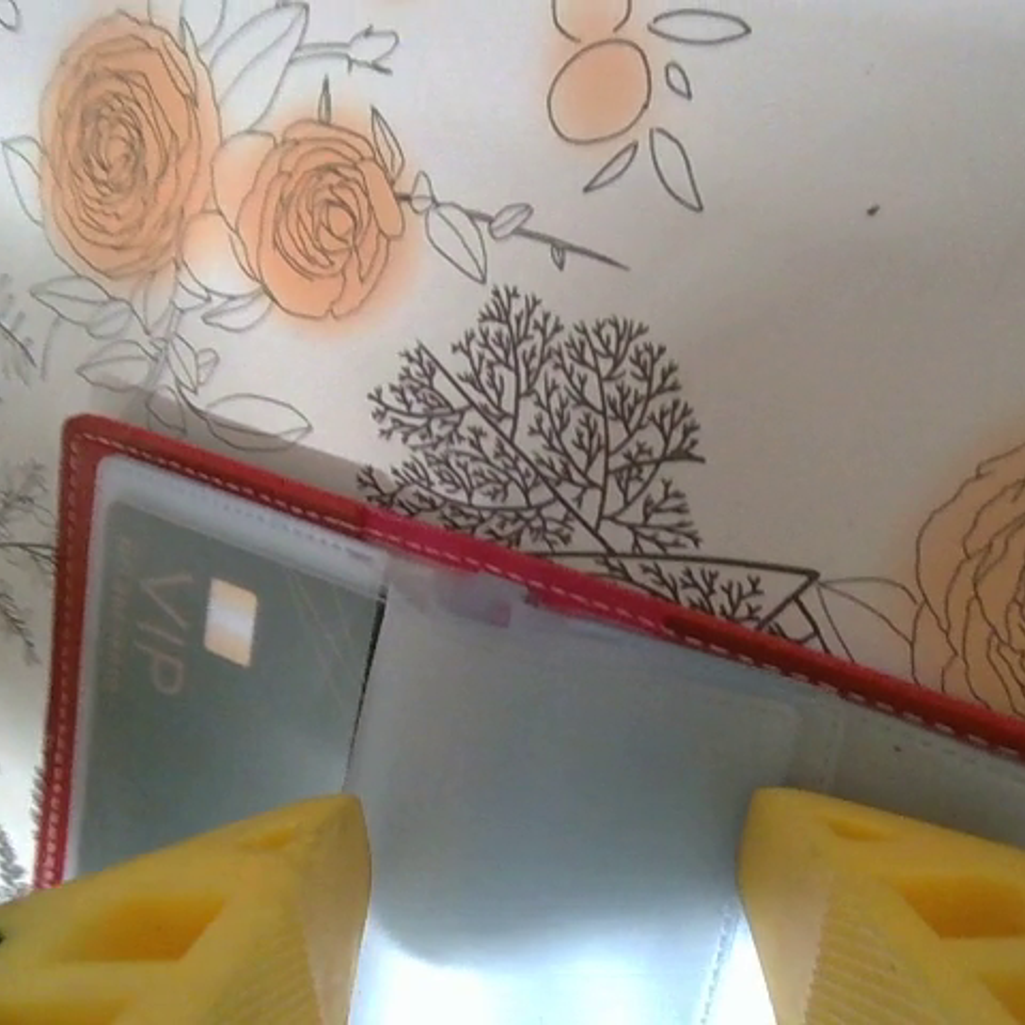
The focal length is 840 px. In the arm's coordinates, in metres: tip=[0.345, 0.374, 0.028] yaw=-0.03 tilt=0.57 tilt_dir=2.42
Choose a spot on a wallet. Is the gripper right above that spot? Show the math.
Wallet: at (554, 737)
Where the gripper would land: (581, 812)
Gap right in the picture ≈ -0.003 m
Gap up in the picture ≈ 0.009 m
Picture right, in the arm's axes = (cos(yaw), sin(yaw)) = (cos(-0.03), sin(-0.03)) = (1.000, -0.030)
Picture up, in the arm's axes = (-sin(yaw), cos(yaw)) = (0.030, 1.000)
Move = gap right × picture right + gap up × picture up = -0.003 × (1.000, -0.030) + 0.009 × (0.030, 1.000) = (-0.003, 0.009) m
Target = tip + move = (0.345, 0.374) + (-0.003, 0.009) = (0.342, 0.383) m
Length of the move = √((-0.003)² + 0.009²) = 0.009 m
Lined up (within 0.02 m)? 0.009 < 0.02, so yes
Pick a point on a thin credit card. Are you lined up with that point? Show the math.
Thin credit card: at (227, 673)
Where the gripper would land: (581, 812)
Gap right in the picture ≈ -0.054 m
Gap up in the picture ≈ 0.011 m
Picture right, in the arm's axes = (cos(yaw), sin(yaw)) = (cos(-0.03), sin(-0.03)) = (1.000, -0.030)
Picture up, in the arm's axes = (-sin(yaw), cos(yaw)) = (0.030, 1.000)
Move = gap right × picture right + gap up × picture up = -0.054 × (1.000, -0.030) + 0.011 × (0.030, 1.000) = (-0.054, 0.013) m
Target = tip + move = (0.345, 0.374) + (-0.054, 0.013) = (0.291, 0.387) m
Length of the move = √((-0.054)² + 0.013²) = 0.056 m
Lined up (within 0.02 m)? 0.056 ≥ 0.02, so no
